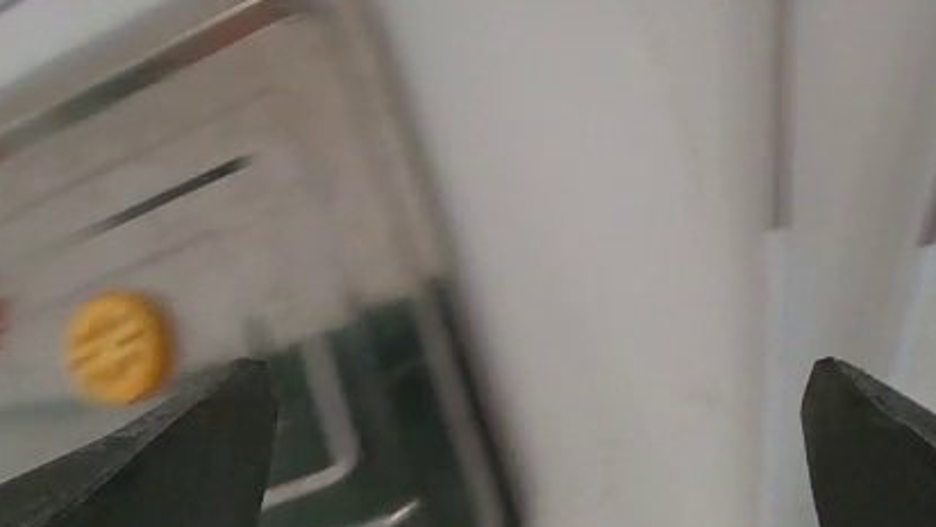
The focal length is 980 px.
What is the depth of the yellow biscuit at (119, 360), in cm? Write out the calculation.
Real span: about 4.5 cm
Opposite edges: (119, 291), (119, 405)
Span in pixels = 405 - 291 = 114 px
Distance = focal length * real span / span in pixels = 980 * 4.5 / 114 = 38.7 cm
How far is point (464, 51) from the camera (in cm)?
36.4
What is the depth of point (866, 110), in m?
0.321
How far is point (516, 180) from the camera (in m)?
0.355
